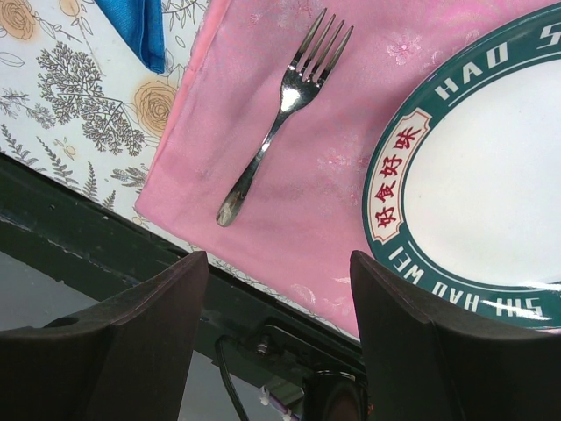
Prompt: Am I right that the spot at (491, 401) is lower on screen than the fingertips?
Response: yes

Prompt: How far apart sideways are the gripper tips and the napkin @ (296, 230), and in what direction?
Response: 0.5 inches to the right

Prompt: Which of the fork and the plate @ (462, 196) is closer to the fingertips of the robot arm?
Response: the fork

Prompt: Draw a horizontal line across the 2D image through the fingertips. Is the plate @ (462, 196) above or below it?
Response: above

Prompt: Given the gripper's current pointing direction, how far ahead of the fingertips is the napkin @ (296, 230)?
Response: 2.9 inches

